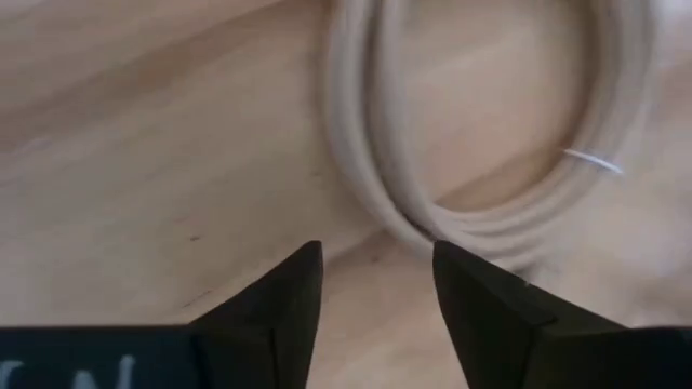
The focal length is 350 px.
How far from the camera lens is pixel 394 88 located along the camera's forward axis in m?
0.115

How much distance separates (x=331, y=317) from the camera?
0.134 metres

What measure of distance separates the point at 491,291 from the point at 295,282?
41mm

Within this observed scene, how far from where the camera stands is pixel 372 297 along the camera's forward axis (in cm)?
14.0

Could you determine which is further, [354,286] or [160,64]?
[354,286]

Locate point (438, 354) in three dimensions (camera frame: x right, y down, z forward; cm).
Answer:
(4.2, 7.4, 16.3)

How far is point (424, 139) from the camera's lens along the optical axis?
0.132 m

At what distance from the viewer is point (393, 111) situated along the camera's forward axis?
0.116 m

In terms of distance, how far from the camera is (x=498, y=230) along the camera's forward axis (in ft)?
0.465

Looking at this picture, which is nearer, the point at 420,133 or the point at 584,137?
the point at 420,133

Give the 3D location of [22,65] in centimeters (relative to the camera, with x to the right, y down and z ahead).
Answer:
(-7.5, -3.1, 8.0)

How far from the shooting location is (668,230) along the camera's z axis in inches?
8.58

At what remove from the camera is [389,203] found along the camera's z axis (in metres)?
0.122

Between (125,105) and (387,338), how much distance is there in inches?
4.99

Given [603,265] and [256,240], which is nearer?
[256,240]

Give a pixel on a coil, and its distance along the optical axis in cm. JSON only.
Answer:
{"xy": [475, 216], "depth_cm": 14.0}

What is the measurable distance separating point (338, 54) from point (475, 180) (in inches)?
3.02

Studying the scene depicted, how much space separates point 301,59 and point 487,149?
8.4 centimetres
